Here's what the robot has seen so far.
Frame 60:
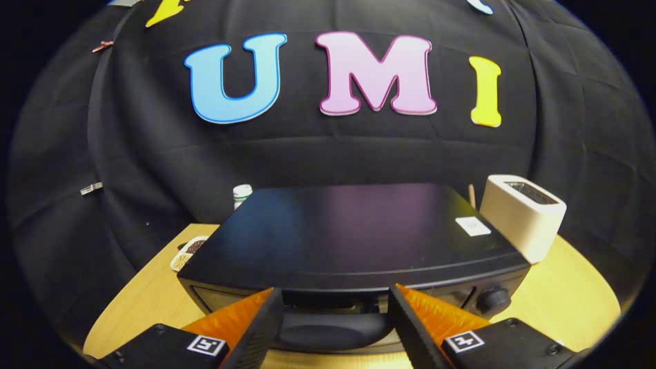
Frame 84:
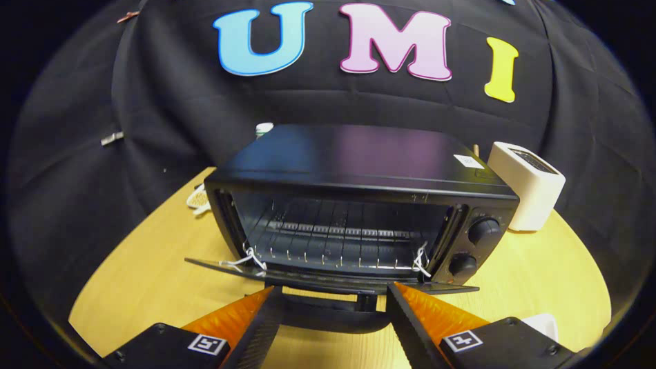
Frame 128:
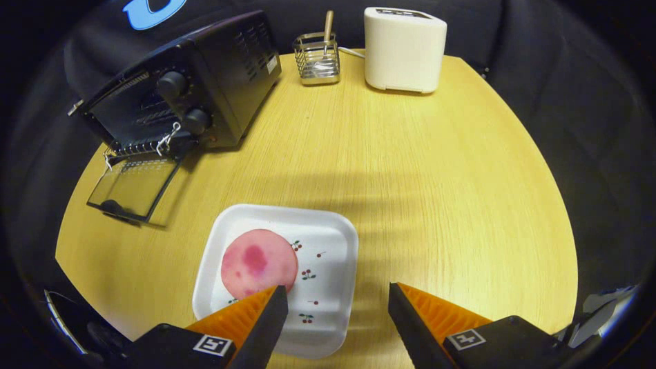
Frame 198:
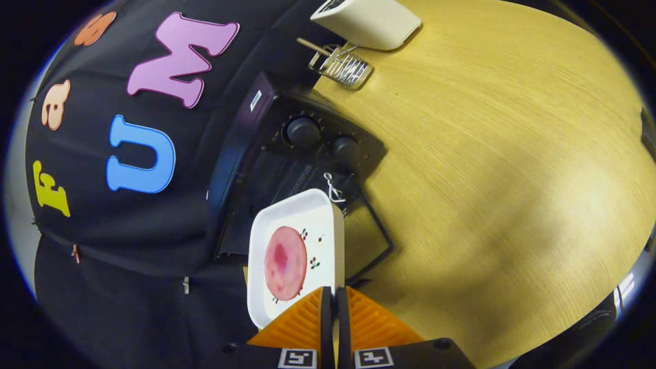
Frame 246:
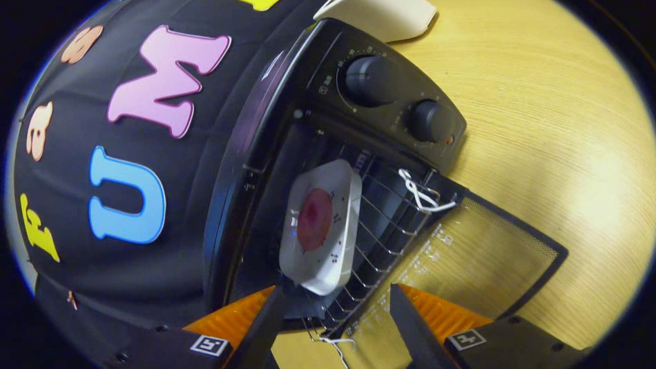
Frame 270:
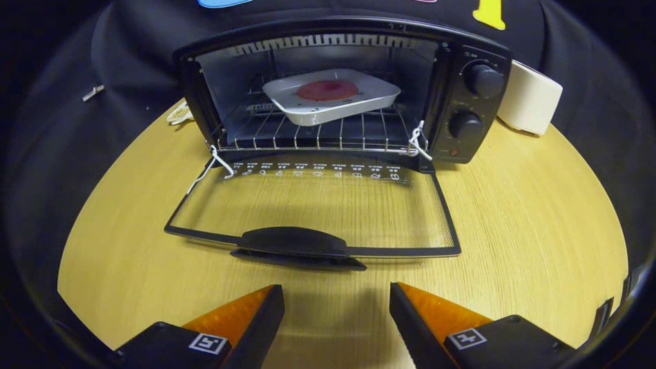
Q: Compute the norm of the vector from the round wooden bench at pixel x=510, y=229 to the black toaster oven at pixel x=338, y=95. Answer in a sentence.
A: I'd say 26.6 centimetres.
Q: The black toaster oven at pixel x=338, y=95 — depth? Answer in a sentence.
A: The camera is 24.1 centimetres from the black toaster oven at pixel x=338, y=95.
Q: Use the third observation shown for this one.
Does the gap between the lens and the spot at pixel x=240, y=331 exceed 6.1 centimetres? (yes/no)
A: yes
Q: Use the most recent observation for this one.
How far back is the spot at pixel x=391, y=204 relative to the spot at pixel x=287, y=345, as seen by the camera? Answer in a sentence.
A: The spot at pixel x=391, y=204 is 9.6 centimetres farther back.
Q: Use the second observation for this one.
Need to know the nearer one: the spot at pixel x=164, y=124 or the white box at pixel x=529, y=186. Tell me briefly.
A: Should be the white box at pixel x=529, y=186.
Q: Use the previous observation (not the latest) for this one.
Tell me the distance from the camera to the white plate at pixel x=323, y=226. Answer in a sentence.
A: I'd say 22.5 centimetres.
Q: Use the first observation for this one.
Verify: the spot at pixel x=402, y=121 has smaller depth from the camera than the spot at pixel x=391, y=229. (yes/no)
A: no
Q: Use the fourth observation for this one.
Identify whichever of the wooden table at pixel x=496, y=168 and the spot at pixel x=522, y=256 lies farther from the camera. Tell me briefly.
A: The wooden table at pixel x=496, y=168, I'd say.
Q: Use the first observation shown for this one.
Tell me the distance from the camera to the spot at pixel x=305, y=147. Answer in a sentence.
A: It's about 64.3 centimetres away.
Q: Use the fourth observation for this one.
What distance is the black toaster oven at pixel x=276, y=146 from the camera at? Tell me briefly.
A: Roughly 24.9 centimetres.
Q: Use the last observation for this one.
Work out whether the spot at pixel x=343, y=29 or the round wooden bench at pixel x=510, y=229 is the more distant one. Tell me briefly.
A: Looks like the round wooden bench at pixel x=510, y=229.
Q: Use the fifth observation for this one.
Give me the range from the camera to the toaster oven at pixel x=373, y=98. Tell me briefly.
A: 12.0 centimetres, roughly.
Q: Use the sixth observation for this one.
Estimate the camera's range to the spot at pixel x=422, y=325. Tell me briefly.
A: Maybe 8.1 centimetres.
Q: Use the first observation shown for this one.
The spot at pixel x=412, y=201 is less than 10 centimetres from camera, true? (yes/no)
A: no
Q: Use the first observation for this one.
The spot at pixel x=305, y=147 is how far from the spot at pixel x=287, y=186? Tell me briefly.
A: Roughly 14.5 centimetres.
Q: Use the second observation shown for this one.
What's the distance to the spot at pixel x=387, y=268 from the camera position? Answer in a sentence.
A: That's 26.2 centimetres.
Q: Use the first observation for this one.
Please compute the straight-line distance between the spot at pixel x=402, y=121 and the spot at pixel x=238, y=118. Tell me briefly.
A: About 47.9 centimetres.
